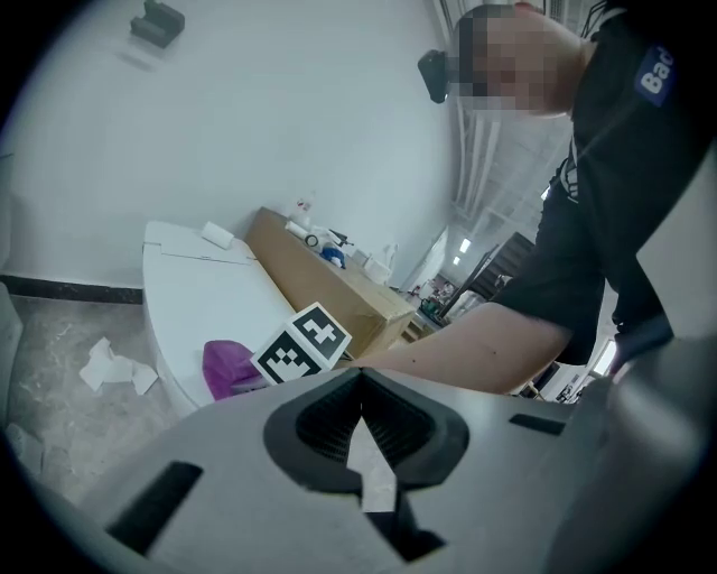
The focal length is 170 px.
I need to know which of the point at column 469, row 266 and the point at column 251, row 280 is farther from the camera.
point at column 469, row 266
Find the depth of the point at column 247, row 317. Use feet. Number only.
1.2
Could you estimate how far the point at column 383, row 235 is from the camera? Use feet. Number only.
5.9
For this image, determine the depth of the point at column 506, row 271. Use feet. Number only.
9.4
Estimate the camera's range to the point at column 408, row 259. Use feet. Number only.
9.7
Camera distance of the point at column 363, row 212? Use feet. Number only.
4.3
